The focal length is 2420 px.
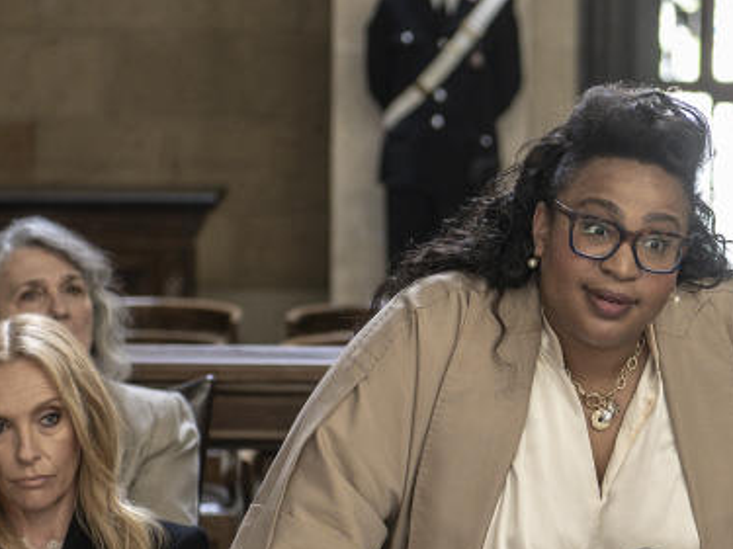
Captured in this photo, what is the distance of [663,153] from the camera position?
2703 mm

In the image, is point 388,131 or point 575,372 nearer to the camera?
point 575,372

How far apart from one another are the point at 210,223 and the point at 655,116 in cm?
896

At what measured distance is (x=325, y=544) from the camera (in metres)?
2.68

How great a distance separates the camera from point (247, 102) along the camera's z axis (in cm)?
1164

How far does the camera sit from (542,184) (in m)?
2.79

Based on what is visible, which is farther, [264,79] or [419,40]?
[264,79]

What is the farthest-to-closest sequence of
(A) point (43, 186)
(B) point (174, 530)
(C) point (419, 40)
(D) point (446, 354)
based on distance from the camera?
(A) point (43, 186) > (C) point (419, 40) > (B) point (174, 530) > (D) point (446, 354)

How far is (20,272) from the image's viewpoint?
4.42 meters

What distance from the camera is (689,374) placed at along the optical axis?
2.79m

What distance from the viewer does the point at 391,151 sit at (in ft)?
32.1

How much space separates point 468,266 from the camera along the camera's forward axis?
112 inches

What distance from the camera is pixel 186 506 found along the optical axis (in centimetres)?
404

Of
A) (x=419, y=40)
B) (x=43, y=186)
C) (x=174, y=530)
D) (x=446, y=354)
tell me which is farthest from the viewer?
(x=43, y=186)

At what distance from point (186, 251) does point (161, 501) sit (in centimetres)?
618

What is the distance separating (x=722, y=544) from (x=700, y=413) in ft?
0.50

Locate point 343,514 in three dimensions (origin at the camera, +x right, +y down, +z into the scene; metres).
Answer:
(-0.03, 0.27, 2.70)

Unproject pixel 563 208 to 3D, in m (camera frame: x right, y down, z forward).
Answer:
(0.22, -0.07, 2.69)

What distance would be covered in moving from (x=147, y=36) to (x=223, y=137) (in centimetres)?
60

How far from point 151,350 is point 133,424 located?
74 centimetres

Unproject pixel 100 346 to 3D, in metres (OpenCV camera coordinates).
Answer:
(-0.47, 0.13, 4.38)

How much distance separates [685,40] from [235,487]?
26.2ft

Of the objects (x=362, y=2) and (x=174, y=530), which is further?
(x=362, y=2)
